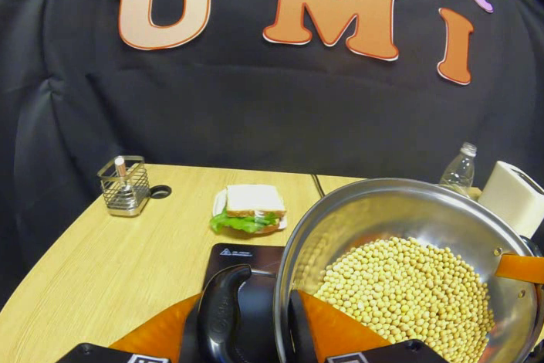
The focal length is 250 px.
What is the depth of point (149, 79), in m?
0.58
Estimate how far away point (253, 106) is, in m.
0.60
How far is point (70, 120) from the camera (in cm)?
59.3
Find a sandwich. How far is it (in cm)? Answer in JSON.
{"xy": [252, 211], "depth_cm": 42.8}
